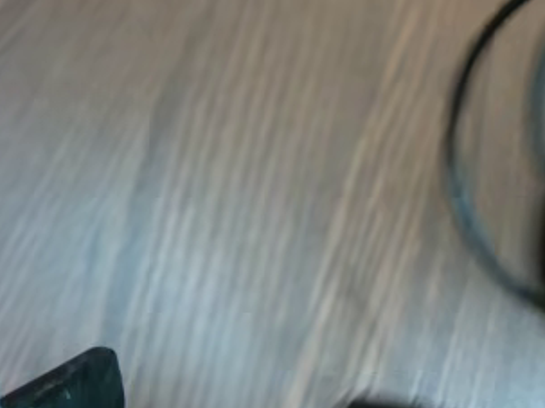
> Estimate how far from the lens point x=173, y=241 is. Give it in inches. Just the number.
13.1
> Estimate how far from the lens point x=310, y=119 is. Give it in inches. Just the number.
14.3
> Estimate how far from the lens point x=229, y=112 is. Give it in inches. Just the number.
14.1
